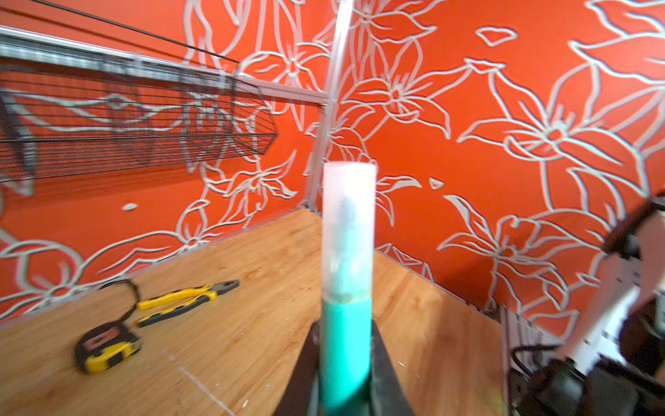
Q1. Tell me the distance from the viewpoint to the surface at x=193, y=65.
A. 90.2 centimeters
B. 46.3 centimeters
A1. B

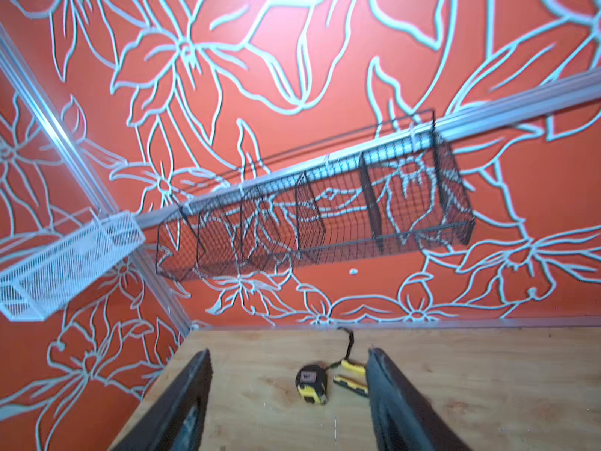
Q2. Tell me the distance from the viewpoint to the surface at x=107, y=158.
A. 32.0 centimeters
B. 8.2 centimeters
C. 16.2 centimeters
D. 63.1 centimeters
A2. D

